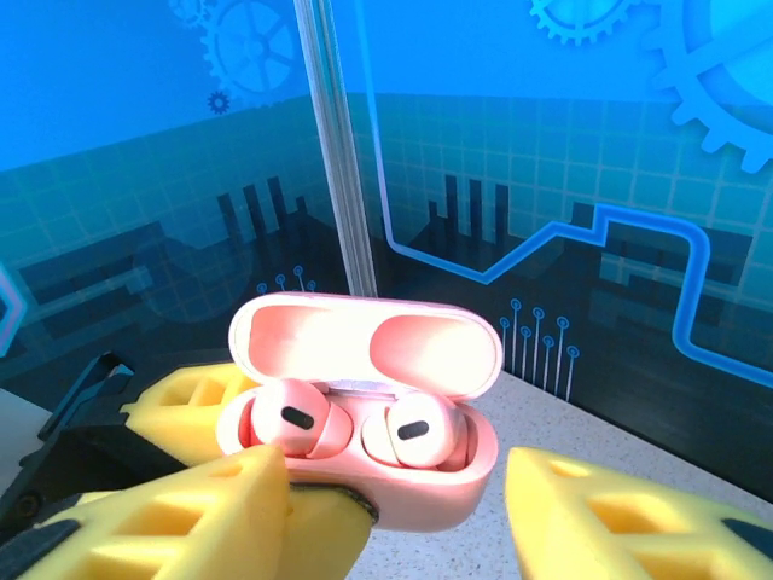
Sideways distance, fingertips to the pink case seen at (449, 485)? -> My estimate is 1.1 centimeters to the right.
